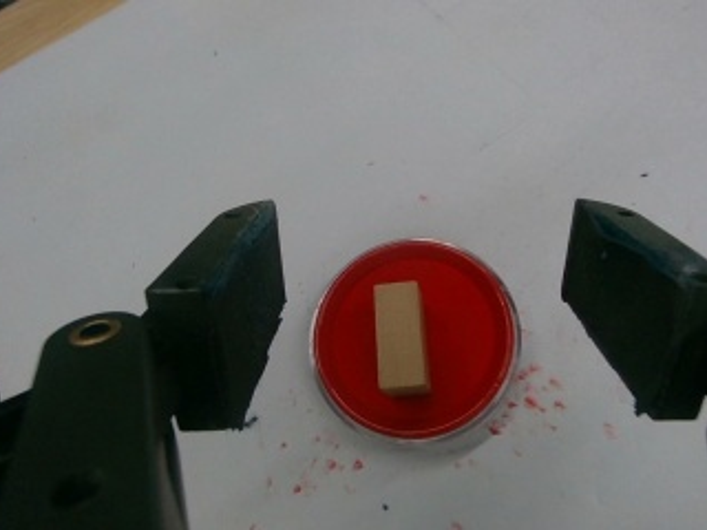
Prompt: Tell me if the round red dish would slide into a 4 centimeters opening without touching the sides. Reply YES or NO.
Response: NO.

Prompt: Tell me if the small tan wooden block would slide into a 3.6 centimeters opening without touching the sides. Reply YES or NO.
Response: YES.

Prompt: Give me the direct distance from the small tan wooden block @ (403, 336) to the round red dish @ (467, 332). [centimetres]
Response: 2.6

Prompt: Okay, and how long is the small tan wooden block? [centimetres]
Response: 4.0

